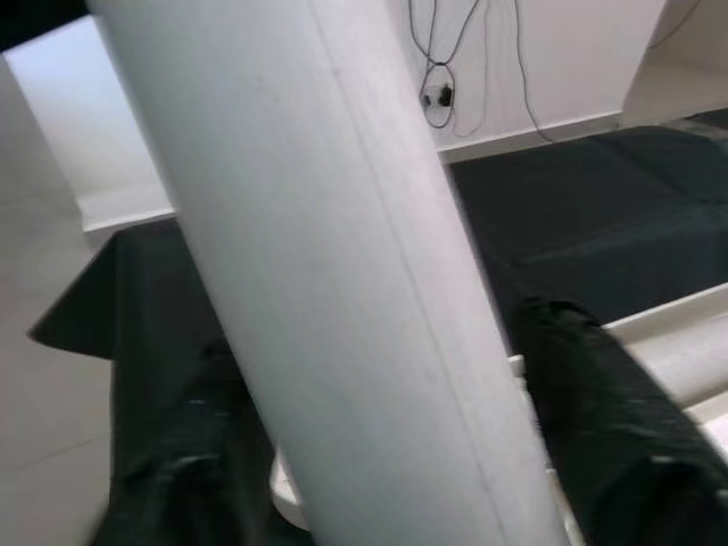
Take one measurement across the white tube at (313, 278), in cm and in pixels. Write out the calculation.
Real span: about 3.5 cm
Edge pixels: (221, 316), (459, 219)
Apparent span = sqrt((459 - 221)^2 + (316 - 219)^2) = 257 px
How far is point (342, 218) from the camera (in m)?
0.055
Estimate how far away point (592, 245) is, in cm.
36.6
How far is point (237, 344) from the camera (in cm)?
6.4
